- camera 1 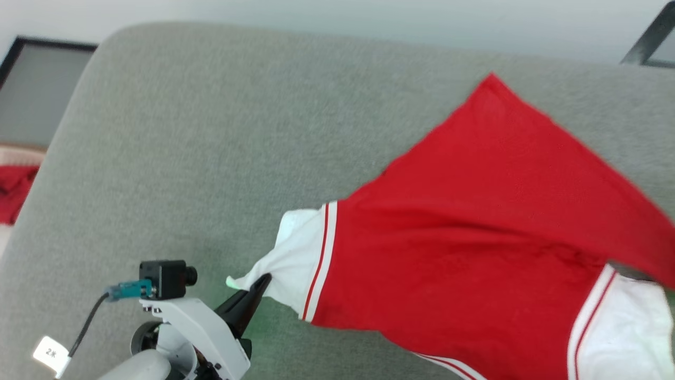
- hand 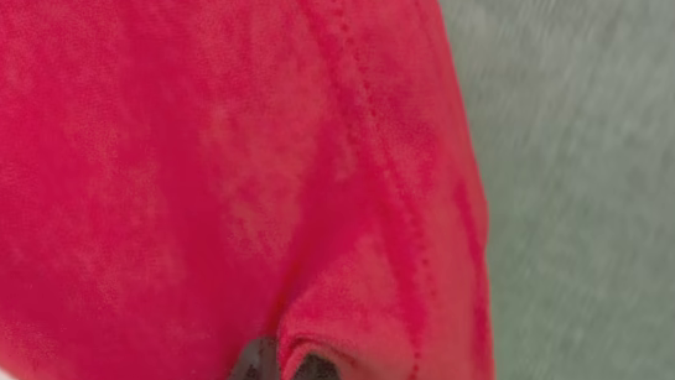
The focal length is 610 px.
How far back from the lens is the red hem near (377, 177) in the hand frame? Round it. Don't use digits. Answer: Twelve centimetres
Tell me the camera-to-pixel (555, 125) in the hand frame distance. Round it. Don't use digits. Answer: Twelve centimetres
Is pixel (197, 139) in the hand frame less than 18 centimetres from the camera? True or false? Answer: True
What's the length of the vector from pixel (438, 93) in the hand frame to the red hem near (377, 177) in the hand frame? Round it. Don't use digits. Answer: Two centimetres
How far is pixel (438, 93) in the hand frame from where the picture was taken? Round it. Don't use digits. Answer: Twelve centimetres
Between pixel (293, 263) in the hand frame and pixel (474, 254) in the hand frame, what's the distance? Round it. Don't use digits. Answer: Four centimetres
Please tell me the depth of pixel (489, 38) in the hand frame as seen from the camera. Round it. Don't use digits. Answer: Twelve centimetres
